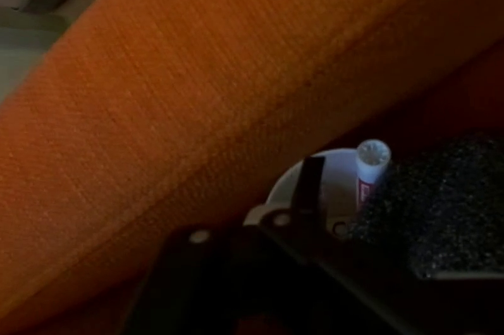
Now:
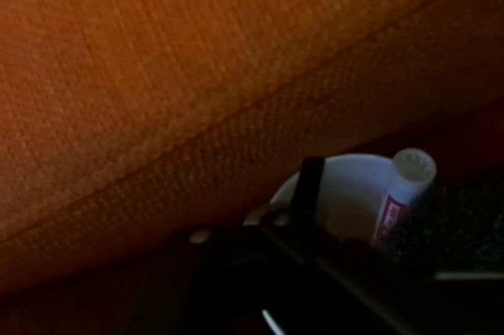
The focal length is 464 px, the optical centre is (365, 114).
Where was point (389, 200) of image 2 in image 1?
[360, 181]
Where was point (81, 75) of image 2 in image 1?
[112, 140]
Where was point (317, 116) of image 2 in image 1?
[285, 136]
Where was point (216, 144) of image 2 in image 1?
[216, 170]
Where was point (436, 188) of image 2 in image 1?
[392, 167]
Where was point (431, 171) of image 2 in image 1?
[387, 155]
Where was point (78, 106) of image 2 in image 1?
[113, 162]
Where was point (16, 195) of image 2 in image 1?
[80, 230]
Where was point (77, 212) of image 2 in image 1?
[125, 235]
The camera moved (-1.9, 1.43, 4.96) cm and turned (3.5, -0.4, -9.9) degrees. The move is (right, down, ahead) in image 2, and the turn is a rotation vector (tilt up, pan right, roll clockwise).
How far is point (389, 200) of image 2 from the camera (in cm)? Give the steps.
In image 1: (360, 181)
Lens distortion: small
With the camera's turn undone = (360, 181) rotated by (-3.5, 0.4, 9.9) degrees = (349, 208)
Parallax in x = 349 - 389 = -40 px
Pixels from centre = 349 - 365 = -16 px
Depth = (focal length * move right - pixels from centre * move ahead) / parallax = (464 * (-1.9) - (-16) * 4.96) / (-40) = (-881.6 - (-79.36)) / (-40) = -802.24 / (-40) = 20.1 cm
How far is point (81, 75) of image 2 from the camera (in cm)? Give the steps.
In image 1: (112, 140)
Lens distortion: small
With the camera's turn undone = (112, 140) rotated by (-3.5, 0.4, 9.9) degrees = (112, 125)
Parallax in y = 125 - 75 = 50 px
Pixels from centre = 125 - 114 = 11 px
Depth = (focal length * move down - pixels from centre * move ahead) / parallax = (464 * 1.43 - 11 * 4.96) / 50 = (663.52 - 54.56) / 50 = 608.96 / 50 = 12.2 cm
